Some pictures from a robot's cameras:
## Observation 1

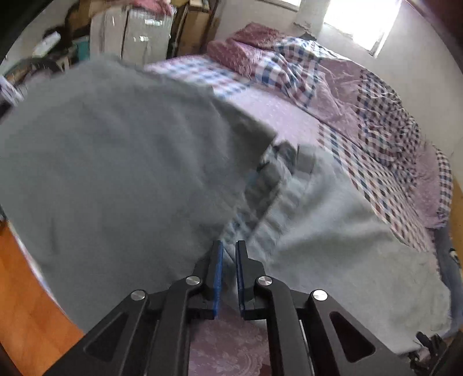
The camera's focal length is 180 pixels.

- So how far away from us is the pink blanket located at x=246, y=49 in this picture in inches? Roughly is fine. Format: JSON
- {"result_in": 19}
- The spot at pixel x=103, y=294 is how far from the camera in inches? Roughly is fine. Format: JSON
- {"result_in": 3}
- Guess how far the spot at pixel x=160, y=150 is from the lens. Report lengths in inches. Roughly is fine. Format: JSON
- {"result_in": 5}
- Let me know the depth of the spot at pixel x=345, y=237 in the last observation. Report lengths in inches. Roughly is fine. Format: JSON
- {"result_in": 6}
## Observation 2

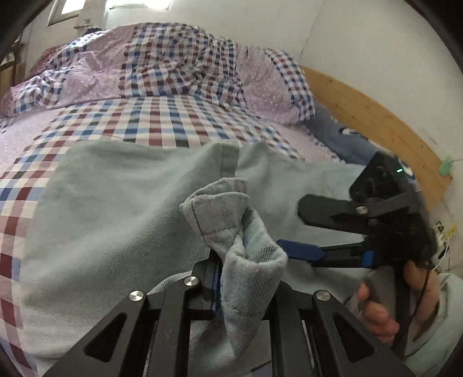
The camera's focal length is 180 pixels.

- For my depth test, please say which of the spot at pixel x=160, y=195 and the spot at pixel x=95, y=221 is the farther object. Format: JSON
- {"result": "spot at pixel x=160, y=195"}
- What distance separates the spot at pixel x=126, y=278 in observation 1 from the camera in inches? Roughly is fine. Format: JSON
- {"result_in": 4}
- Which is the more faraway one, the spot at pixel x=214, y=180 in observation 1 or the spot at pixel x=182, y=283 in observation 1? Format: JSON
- {"result": "spot at pixel x=214, y=180 in observation 1"}
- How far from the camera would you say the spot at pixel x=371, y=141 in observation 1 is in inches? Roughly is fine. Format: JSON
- {"result_in": 20}
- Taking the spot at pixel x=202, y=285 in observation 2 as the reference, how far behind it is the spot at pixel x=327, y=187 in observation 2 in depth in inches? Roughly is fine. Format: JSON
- {"result_in": 10}
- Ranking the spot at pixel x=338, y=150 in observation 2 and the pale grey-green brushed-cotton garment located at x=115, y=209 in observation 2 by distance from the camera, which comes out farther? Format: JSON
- {"result": "spot at pixel x=338, y=150 in observation 2"}
